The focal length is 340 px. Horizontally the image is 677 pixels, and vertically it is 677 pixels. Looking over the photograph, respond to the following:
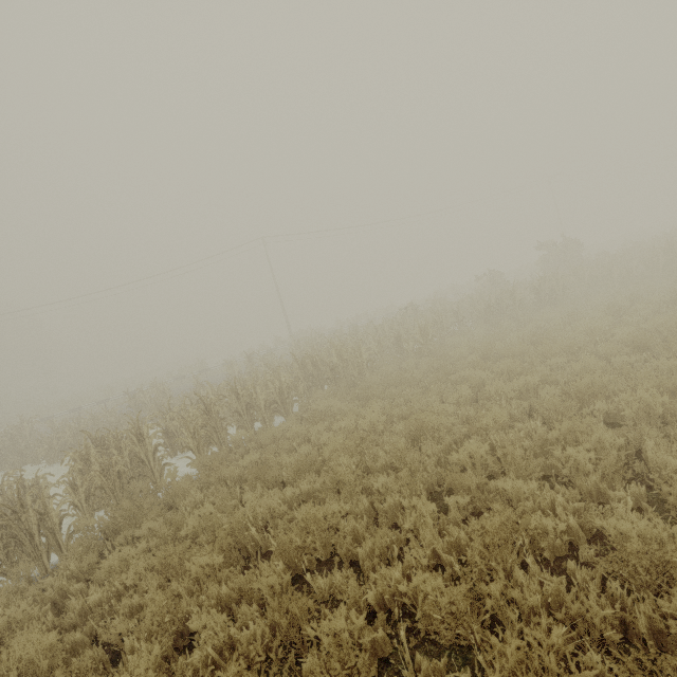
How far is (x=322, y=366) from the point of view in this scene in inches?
502

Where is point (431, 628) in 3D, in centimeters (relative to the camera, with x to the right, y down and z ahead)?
(86, 270, 315)

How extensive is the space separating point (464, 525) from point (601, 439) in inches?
93.3

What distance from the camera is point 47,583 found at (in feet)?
17.3

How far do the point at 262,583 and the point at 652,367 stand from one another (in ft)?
27.0

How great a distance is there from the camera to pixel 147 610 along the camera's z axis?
4027mm

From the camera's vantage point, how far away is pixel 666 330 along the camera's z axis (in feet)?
27.3

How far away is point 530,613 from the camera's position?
2.98 meters

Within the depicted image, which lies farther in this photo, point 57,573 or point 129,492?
point 129,492

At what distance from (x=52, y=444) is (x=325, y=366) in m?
12.6

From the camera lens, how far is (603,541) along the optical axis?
3418mm

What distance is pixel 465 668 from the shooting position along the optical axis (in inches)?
112

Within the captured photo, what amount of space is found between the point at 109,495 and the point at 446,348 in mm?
11586

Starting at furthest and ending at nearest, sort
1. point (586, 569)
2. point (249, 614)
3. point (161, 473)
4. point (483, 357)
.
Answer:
point (483, 357), point (161, 473), point (249, 614), point (586, 569)

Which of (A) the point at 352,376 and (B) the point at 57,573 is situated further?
(A) the point at 352,376

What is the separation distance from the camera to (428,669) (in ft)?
9.01

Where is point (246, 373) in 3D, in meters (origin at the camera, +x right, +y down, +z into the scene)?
(-4.89, 1.89, 18.08)

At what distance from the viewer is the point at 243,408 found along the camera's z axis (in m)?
10.5

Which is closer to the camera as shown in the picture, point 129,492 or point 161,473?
point 129,492

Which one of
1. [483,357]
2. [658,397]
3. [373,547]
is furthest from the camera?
[483,357]

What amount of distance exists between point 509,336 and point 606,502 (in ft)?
28.2

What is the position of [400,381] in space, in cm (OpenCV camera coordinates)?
(193, 134, 1056)
